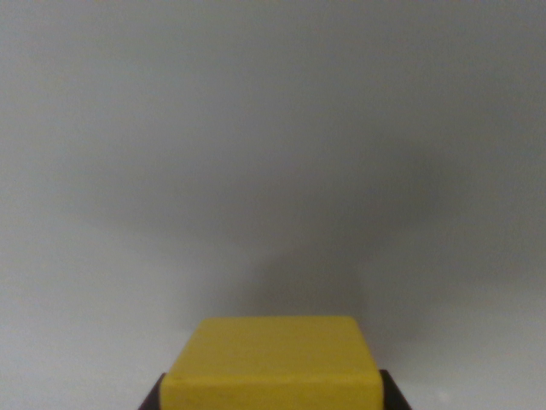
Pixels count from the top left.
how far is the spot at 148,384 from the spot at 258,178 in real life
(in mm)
76 millimeters
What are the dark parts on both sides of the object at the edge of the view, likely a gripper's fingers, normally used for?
They are normally used for grasping and holding objects.
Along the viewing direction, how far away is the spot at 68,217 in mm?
165 millimeters
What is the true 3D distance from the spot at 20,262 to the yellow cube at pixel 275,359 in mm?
100 millimeters
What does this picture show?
A yellow block-shaped object sits at the bottom edge, with dark parts on either side of it, against a plain grey surface with soft shadows.
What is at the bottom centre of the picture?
A yellow block
